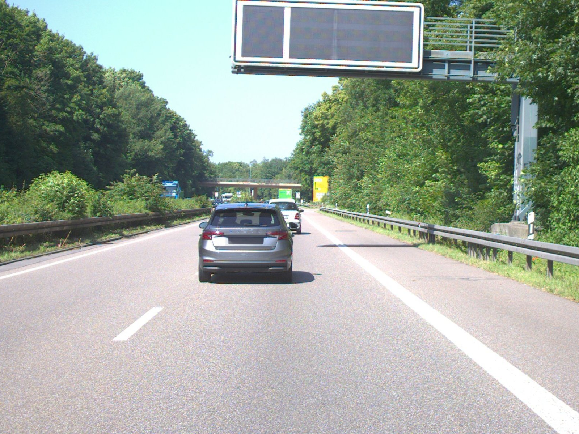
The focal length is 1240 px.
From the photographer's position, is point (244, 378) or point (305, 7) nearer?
point (244, 378)

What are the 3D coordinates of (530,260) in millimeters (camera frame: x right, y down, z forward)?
(5578, 1012, 28608)

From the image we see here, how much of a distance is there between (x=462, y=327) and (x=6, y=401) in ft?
22.6

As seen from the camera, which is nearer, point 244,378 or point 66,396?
point 66,396

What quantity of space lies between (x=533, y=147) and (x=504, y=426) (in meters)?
29.4

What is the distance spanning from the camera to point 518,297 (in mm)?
19172

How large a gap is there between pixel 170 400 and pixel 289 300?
9.04m

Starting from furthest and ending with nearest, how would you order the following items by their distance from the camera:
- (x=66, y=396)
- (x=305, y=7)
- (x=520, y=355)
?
(x=305, y=7), (x=520, y=355), (x=66, y=396)

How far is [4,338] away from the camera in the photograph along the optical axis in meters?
13.2

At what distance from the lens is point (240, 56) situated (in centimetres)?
3604

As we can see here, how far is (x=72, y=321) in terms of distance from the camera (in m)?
15.1

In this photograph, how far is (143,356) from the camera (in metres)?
11.8

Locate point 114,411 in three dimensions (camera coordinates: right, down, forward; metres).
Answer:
(-1.23, 1.36, 8.76)

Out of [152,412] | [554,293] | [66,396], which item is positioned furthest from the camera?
[554,293]

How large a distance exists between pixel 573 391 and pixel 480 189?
1486 inches

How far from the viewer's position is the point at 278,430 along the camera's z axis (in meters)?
8.08

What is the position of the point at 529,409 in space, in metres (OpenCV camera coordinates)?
(1.74, 1.39, 8.98)

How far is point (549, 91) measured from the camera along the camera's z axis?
31378mm

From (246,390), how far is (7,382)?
1980mm

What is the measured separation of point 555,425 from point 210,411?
7.92ft

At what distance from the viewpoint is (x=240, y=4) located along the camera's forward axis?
3630cm

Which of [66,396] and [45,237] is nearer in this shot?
[66,396]

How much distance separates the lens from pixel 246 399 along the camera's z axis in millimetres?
9302
